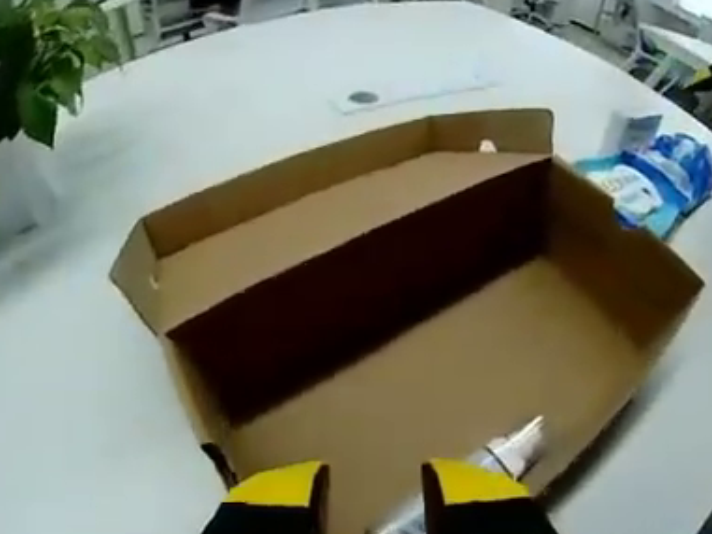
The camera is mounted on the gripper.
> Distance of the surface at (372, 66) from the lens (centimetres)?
59.2 centimetres.
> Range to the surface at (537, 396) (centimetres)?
23.3 centimetres.
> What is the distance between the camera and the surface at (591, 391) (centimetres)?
23.2 centimetres.
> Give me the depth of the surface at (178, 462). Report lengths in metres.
0.213 metres.
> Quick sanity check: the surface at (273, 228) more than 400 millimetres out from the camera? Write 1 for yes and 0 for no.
0
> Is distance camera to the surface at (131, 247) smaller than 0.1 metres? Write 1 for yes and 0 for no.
0
